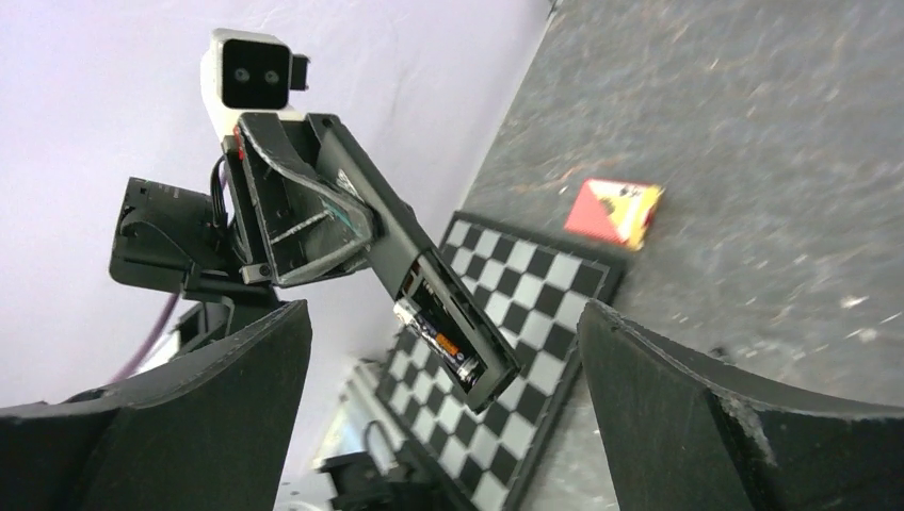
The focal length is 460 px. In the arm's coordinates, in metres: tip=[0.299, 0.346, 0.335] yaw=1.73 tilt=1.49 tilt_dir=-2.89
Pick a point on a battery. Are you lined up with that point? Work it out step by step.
Battery: at (463, 364)
Spot straight below the gripper: (778, 437)
Offset right in the image ≈ -0.026 m
Offset up in the image ≈ -0.004 m
Image right, in the arm's axes = (cos(yaw), sin(yaw)) = (cos(1.73), sin(1.73)) = (-0.159, 0.987)
Image up, in the arm's axes = (-sin(yaw), cos(yaw)) = (-0.987, -0.159)
Move = offset right · image right + offset up · image up = -0.026 · (-0.159, 0.987) + (-0.004) · (-0.987, -0.159) = (0.008, -0.025) m
New position = tip + move = (0.299, 0.346) + (0.008, -0.025) = (0.307, 0.321) m
Length of the move = √(0.008² + (-0.025)²) = 0.026 m
Lined up (within 0.02 m)? 0.026 ≥ 0.02, so no
